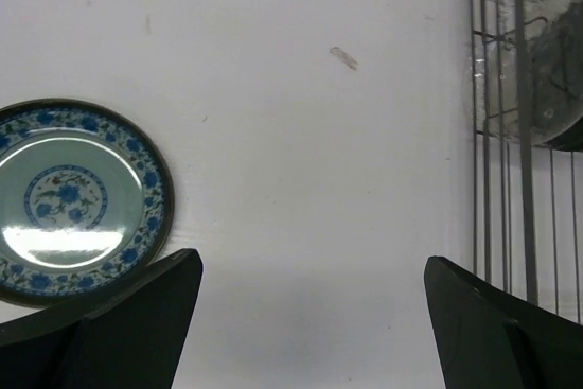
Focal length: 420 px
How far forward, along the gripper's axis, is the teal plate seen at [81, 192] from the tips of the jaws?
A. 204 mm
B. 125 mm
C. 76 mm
B. 125 mm
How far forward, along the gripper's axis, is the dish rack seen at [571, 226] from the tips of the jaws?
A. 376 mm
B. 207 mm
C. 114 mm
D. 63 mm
B. 207 mm
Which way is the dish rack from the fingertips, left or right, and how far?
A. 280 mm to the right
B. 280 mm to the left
A. 280 mm to the right
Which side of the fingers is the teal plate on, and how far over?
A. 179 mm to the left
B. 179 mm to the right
A. 179 mm to the left
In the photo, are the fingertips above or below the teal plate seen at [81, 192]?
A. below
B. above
A. below
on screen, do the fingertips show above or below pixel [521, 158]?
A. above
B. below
B. below
